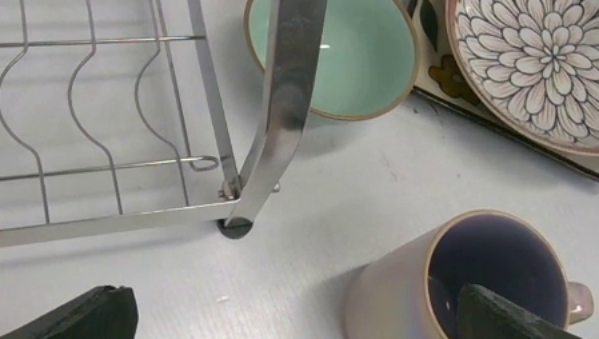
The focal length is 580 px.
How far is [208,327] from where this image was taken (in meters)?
0.357

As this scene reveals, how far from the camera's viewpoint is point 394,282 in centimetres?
31.3

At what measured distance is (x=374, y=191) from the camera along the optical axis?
1.396 feet

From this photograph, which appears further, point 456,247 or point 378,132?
point 378,132

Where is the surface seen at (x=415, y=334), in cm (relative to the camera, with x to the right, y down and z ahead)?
(6.0, 8.5, 29.1)

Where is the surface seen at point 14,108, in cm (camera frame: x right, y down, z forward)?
(-18.3, -3.8, 37.4)

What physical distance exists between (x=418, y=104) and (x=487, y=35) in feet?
0.265

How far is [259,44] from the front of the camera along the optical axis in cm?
39.9

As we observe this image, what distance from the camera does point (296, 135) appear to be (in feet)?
0.867

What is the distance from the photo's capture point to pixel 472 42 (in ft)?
1.522

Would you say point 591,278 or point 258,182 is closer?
point 258,182

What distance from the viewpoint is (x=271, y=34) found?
23.1cm

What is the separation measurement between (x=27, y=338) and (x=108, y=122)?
30.5 cm

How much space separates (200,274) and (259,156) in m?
0.121

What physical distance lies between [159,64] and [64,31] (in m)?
0.066

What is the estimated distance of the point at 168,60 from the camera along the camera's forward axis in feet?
1.371
